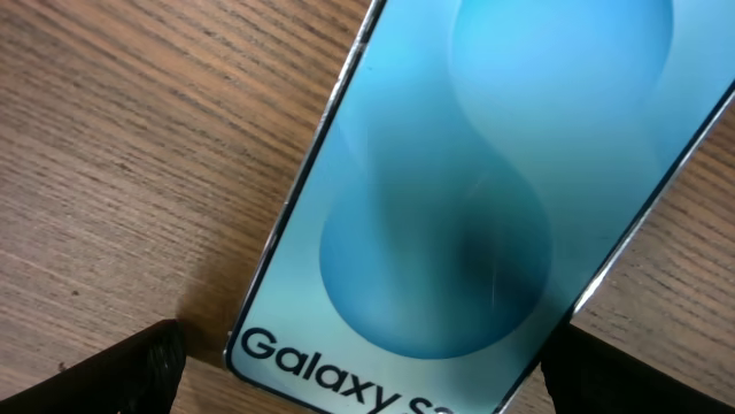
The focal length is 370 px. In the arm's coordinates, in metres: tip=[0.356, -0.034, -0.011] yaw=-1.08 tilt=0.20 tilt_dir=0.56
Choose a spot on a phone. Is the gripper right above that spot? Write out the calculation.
Phone: pixel (482, 196)
Going straight down, the gripper lands at: (364, 339)
Error right in the picture ≈ 0.026 m
Error up in the picture ≈ 0.038 m
Picture right, in the arm's axes = (cos(yaw), sin(yaw)) = (cos(-1.08), sin(-1.08)) = (0.471, -0.882)
Picture up, in the arm's axes = (-sin(yaw), cos(yaw)) = (0.882, 0.471)
Move = error right × picture right + error up × picture up = 0.026 × (0.471, -0.882) + 0.038 × (0.882, 0.471) = (0.046, -0.005) m
Target = tip + move = (0.356, -0.034) + (0.046, -0.005) = (0.402, -0.039) m
Length of the move = √(0.046² + (-0.005)²) = 0.046 m
Lined up (within 0.02 m)? 0.046 ≥ 0.02, so no
